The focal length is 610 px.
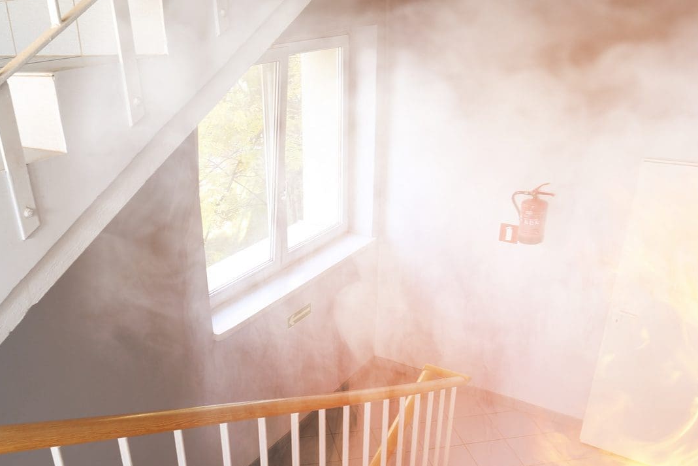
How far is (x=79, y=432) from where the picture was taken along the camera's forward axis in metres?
1.03

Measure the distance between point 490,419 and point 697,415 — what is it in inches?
47.6

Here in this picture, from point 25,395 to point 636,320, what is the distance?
347 centimetres

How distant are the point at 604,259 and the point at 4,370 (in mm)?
3424

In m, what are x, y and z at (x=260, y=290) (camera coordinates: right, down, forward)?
(-0.55, 0.36, 3.72)

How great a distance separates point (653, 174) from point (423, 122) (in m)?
1.38

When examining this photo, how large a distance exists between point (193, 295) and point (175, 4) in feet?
5.59

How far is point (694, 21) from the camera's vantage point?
3.52 m

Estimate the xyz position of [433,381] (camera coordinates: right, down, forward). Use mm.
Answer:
(339, 620, 2571)

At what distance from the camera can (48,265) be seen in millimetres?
1355

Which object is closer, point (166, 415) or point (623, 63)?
point (166, 415)

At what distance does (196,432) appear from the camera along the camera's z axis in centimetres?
304

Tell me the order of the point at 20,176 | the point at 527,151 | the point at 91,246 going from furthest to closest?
1. the point at 527,151
2. the point at 91,246
3. the point at 20,176

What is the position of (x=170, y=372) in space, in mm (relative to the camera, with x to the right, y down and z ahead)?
(-881, 685, 2854)

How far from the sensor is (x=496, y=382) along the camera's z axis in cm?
464

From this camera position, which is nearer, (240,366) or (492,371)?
(240,366)

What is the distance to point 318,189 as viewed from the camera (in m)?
4.48

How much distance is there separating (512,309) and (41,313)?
3.19 m

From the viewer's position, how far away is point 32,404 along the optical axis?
7.19 feet

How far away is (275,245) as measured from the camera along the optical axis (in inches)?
153

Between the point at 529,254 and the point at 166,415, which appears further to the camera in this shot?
the point at 529,254

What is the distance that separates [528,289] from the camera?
432cm

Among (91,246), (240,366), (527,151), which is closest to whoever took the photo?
(91,246)
